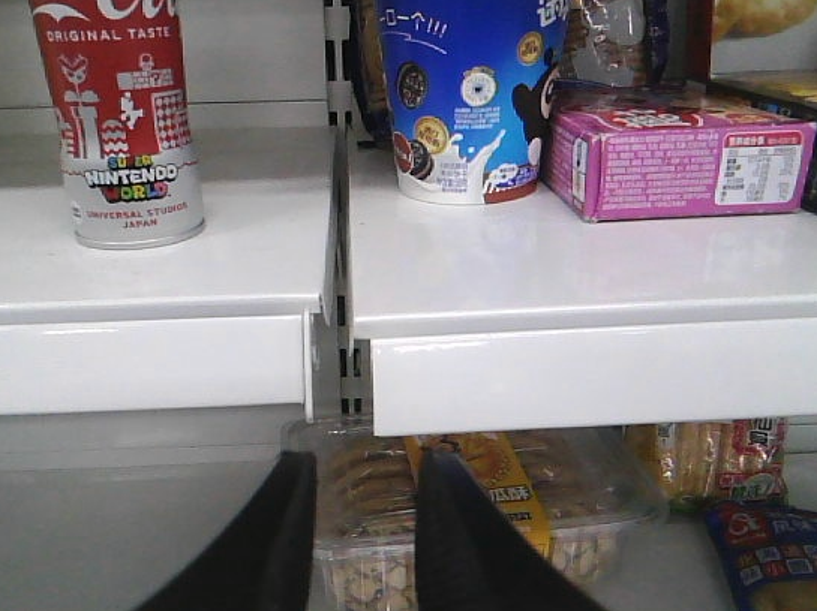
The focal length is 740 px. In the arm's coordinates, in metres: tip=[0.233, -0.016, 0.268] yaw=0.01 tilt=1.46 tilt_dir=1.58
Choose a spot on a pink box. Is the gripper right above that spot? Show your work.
Pink box: at (679, 159)
Going straight down, the gripper lands at: (373, 573)
Error right in the image: about 0.122 m
Error up in the image: about 0.191 m
Image right, in the arm's axes = (cos(yaw), sin(yaw)) = (cos(0.01), sin(0.01)) = (1.000, 0.010)
Image up, in the arm's axes = (-sin(yaw), cos(yaw)) = (-0.010, 1.000)
Move = error right * image right + error up * image up = 0.122 * (1.000, 0.010) + 0.191 * (-0.010, 1.000) = (0.120, 0.192) m
Target = tip + move = (0.233, -0.016) + (0.120, 0.192) = (0.353, 0.176) m
Distance to move = sqrt(0.120^2 + 0.192^2) = 0.226 m
Lined up (within 0.02 m)? 0.226 >= 0.02, so no
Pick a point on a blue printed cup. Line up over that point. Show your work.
Blue printed cup: at (468, 92)
Going straight down, the gripper lands at: (373, 573)
Error right in the image: about 0.044 m
Error up in the image: about 0.228 m
Image right, in the arm's axes = (cos(yaw), sin(yaw)) = (cos(0.01), sin(0.01)) = (1.000, 0.010)
Image up, in the arm's axes = (-sin(yaw), cos(yaw)) = (-0.010, 1.000)
Move = error right * image right + error up * image up = 0.044 * (1.000, 0.010) + 0.228 * (-0.010, 1.000) = (0.042, 0.228) m
Target = tip + move = (0.233, -0.016) + (0.042, 0.228) = (0.275, 0.212) m
Distance to move = sqrt(0.042^2 + 0.228^2) = 0.232 m
Lined up to begin with (within 0.02 m)? 0.232 >= 0.02, so no
